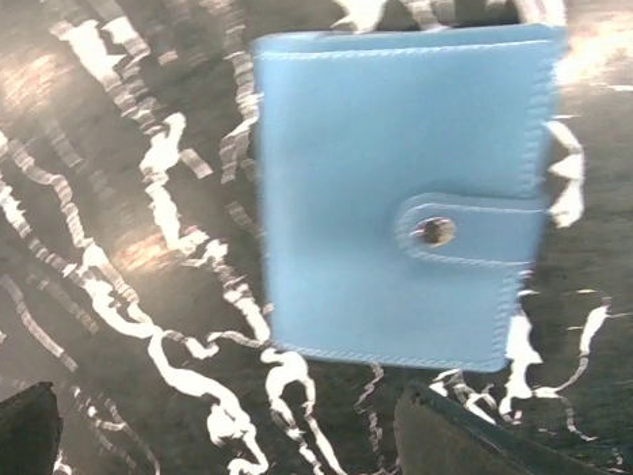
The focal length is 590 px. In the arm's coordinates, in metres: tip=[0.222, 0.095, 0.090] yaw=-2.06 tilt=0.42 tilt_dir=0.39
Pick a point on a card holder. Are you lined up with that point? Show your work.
Card holder: pixel (405, 114)
Going straight down, the gripper lands at: (284, 276)
Gap right in the picture ≈ 0.031 m
Gap up in the picture ≈ 0.057 m
Picture right, in the arm's axes = (cos(yaw), sin(yaw)) = (cos(-2.06), sin(-2.06)) = (-0.470, -0.883)
Picture up, in the arm's axes = (-sin(yaw), cos(yaw)) = (0.883, -0.470)
Move = gap right * picture right + gap up * picture up = 0.031 * (-0.470, -0.883) + 0.057 * (0.883, -0.470) = (0.036, -0.054) m
Goal = tip + move = (0.222, 0.095) + (0.036, -0.054) = (0.258, 0.041) m
Distance to move = sqrt(0.036^2 + (-0.054)^2) = 0.065 m
Lined up (within 0.02 m)? 0.065 >= 0.02, so no
